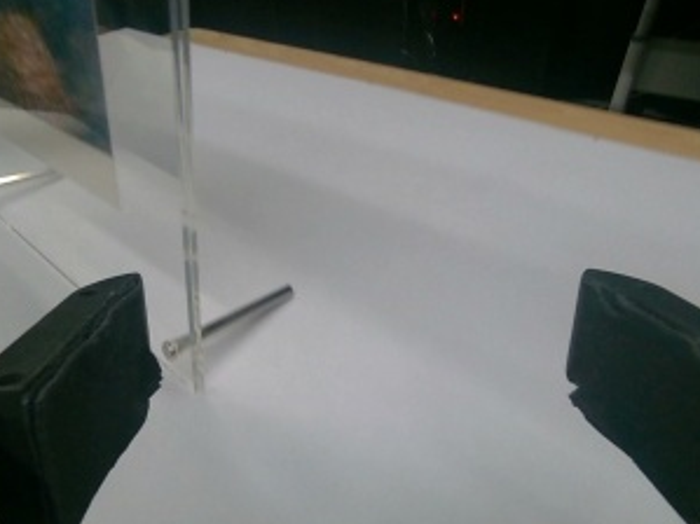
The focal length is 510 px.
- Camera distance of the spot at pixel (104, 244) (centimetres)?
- 28.2 centimetres.
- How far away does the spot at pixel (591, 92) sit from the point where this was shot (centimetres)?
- 175.9 centimetres.
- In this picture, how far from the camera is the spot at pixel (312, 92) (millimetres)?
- 460 millimetres.
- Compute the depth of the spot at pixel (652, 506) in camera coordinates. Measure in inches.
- 6.8 inches.
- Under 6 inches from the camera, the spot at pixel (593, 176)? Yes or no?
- No.
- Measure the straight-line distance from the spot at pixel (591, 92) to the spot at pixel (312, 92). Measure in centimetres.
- 160.1 centimetres.
